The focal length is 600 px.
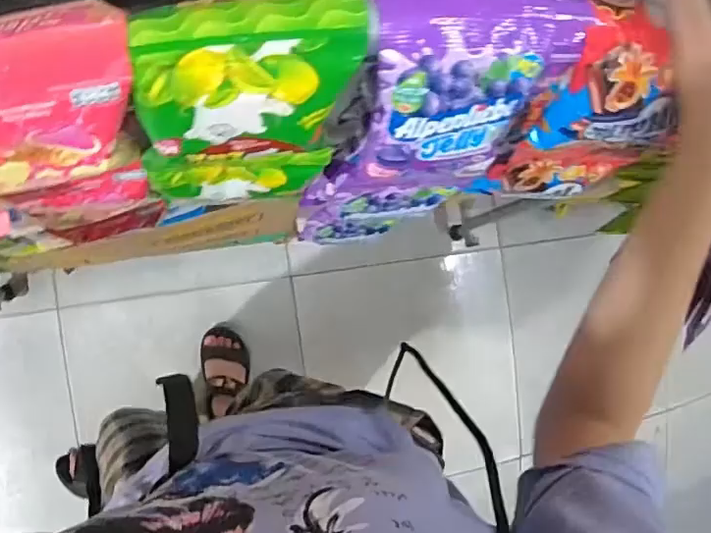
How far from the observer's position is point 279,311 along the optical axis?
4.084ft

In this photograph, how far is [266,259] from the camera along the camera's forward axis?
127.3 centimetres

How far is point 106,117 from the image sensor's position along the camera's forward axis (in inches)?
8.40

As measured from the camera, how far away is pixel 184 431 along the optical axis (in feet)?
1.36

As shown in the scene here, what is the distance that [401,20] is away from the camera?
0.722 ft

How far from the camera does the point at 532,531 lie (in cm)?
25.9

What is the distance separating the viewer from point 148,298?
3.935 ft

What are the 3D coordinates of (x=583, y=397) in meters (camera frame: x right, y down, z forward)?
(0.136, 0.074, 0.330)

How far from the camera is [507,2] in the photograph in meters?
0.23

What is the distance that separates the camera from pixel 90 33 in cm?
18.9
